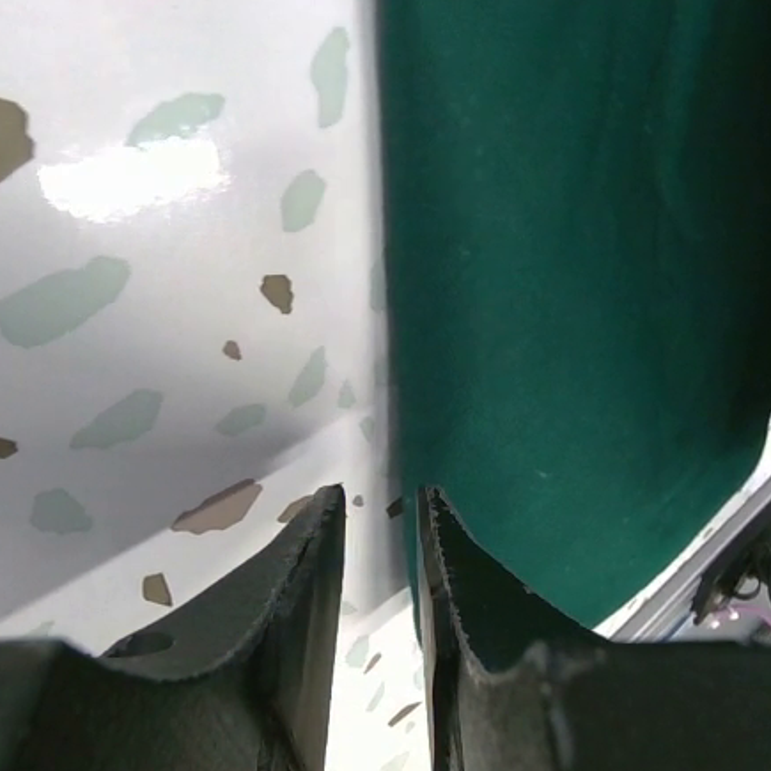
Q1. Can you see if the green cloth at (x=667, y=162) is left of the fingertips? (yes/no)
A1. no

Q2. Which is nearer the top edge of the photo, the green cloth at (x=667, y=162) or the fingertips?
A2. the green cloth at (x=667, y=162)

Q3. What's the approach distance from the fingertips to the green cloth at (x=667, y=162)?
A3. about 10.7 cm

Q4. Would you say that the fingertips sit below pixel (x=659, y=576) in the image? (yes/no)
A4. no

